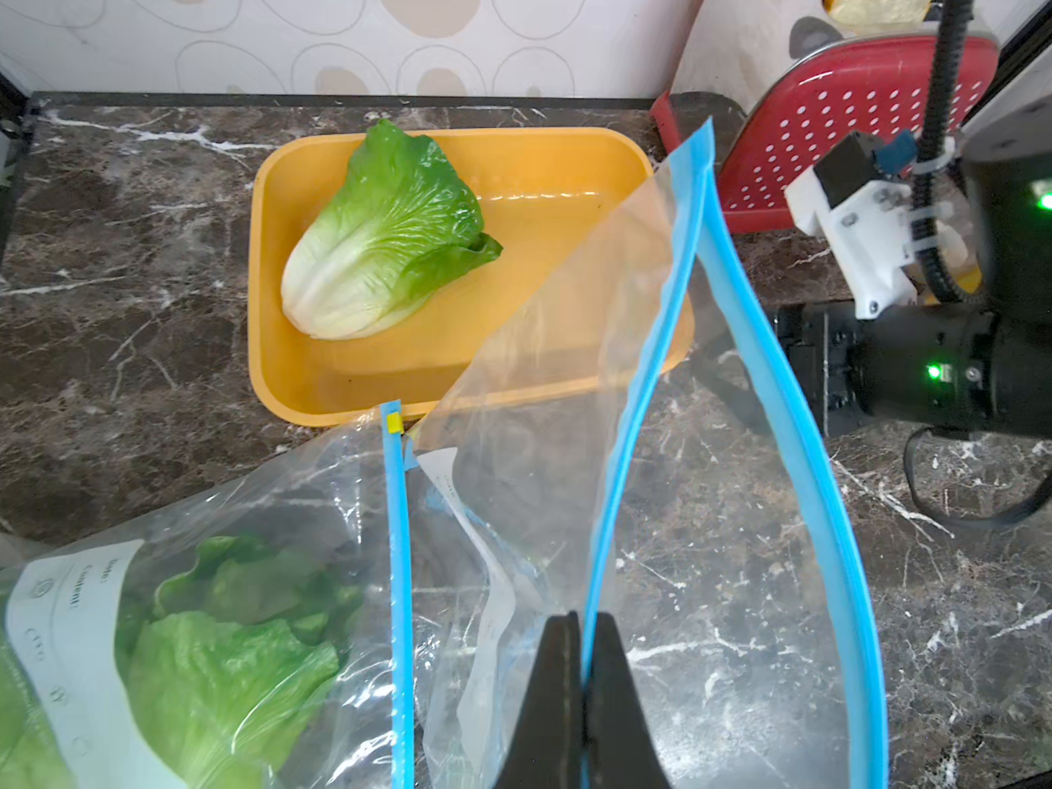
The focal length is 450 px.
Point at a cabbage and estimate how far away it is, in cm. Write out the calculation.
Pixel: (396, 238)
Edges: (281, 292), (458, 176)
Size in pixels = √((458 − 281)² + (292 − 176)²) = 212 px
True size ≈ 16.5 cm
Distance = focal length × true size / size in pixels = 450 × 16.5 / 212 = 35.0 cm
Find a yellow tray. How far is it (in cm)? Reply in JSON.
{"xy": [549, 179], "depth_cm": 48.0}
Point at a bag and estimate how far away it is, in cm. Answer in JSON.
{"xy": [701, 490], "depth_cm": 42.1}
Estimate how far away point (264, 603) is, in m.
0.262
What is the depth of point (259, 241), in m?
0.358
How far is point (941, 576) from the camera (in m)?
0.431
